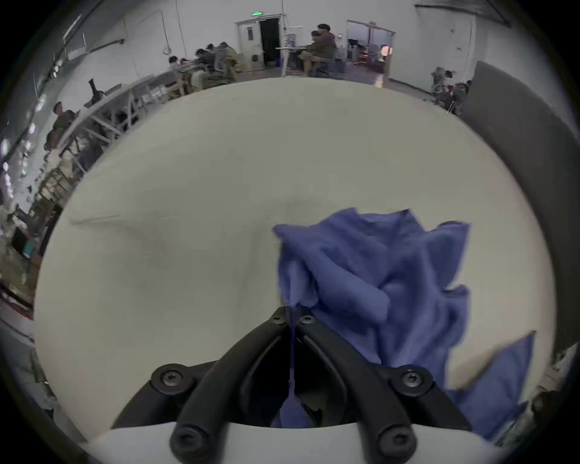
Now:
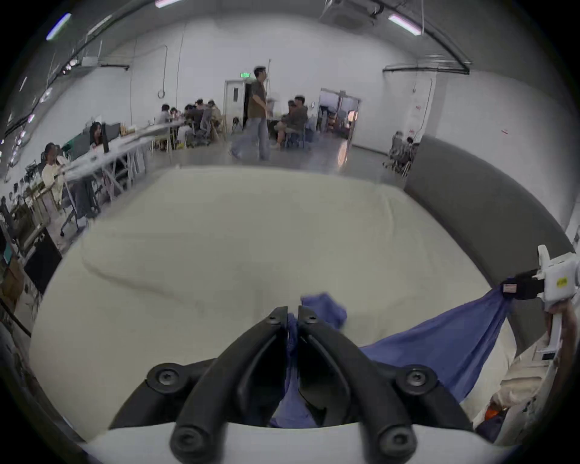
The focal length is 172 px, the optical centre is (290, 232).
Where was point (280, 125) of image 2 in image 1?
[305, 54]
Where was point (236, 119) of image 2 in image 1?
[254, 56]
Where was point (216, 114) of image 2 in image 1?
[231, 54]
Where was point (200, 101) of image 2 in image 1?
[211, 45]
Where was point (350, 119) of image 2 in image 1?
[384, 53]
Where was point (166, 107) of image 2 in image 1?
[174, 58]
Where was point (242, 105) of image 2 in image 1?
[259, 42]
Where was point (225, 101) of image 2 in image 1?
[239, 41]
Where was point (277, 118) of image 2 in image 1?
[301, 48]
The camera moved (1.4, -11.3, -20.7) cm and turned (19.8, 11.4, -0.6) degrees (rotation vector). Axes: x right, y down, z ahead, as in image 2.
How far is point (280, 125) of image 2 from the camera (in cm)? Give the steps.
In image 1: (305, 54)
Lens distortion: too large to triangulate
Depth by eye ≈ 332.5 cm
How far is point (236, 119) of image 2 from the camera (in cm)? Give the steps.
In image 1: (254, 56)
Lens distortion: too large to triangulate
Depth by eye ≈ 516.6 cm
